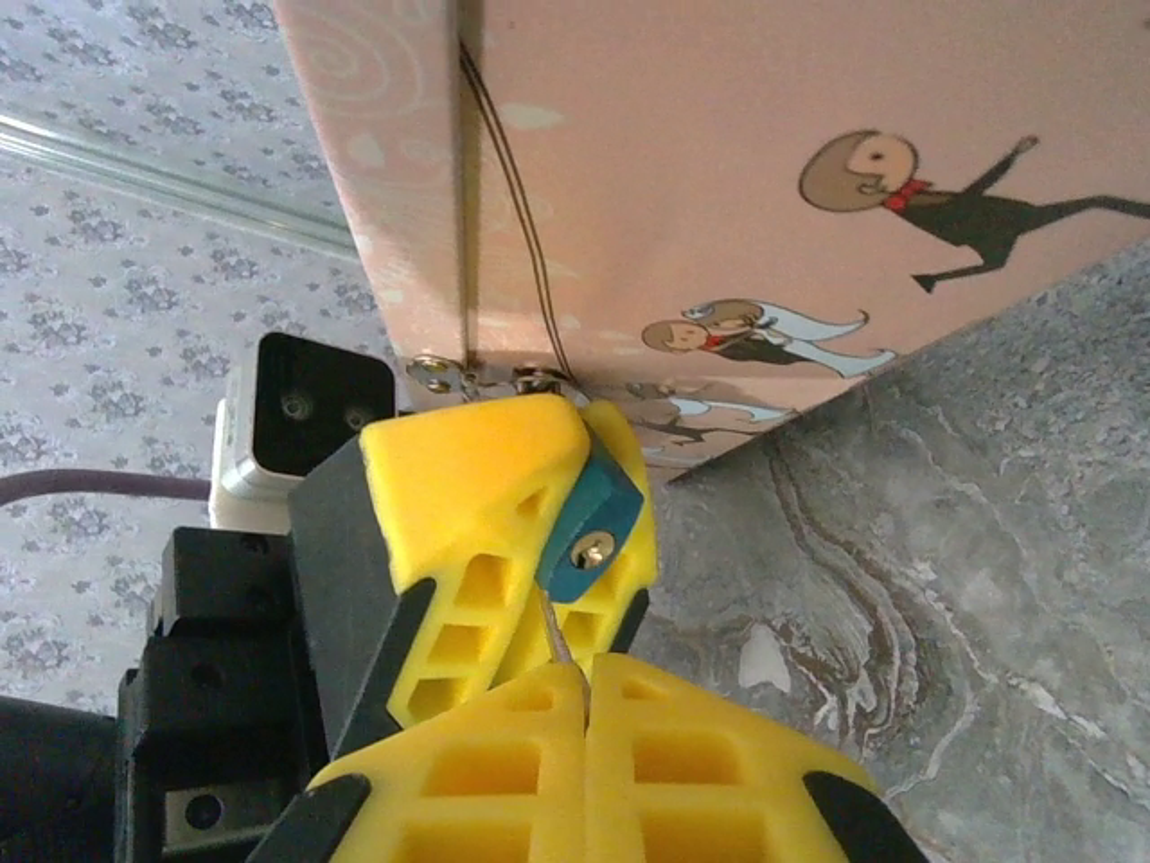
How wide is the small teal padlock located at (595, 513) where the fingers would close on it?
1.3 centimeters
which is deeper the brass keyhole located at (592, 552) or the pink tin located at (753, 180)
[A] the brass keyhole [B] the pink tin
A
